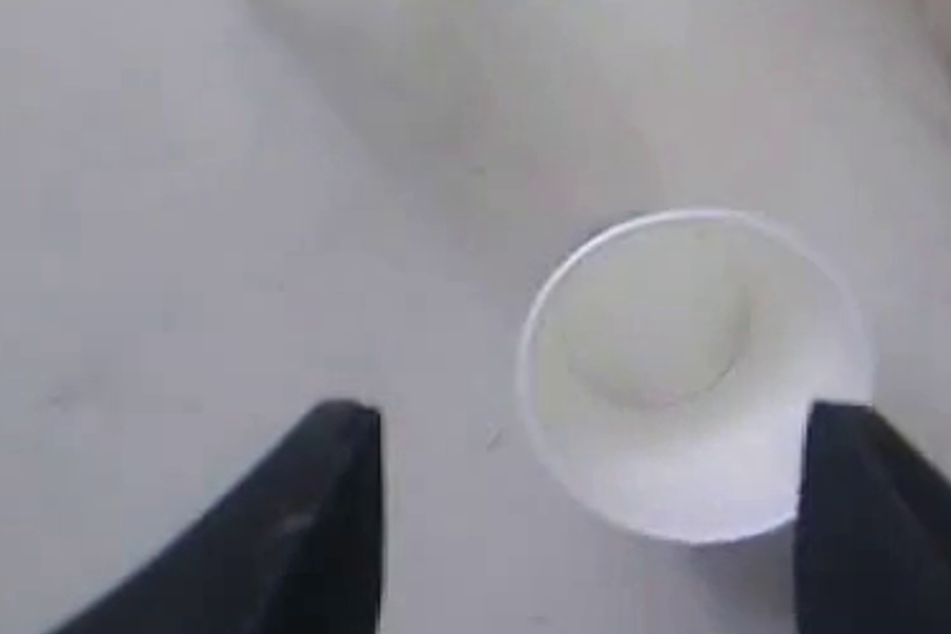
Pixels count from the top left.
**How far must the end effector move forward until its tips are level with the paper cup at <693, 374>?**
About 199 millimeters.

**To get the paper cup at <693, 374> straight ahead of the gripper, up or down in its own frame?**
Down.

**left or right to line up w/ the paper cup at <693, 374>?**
Right.

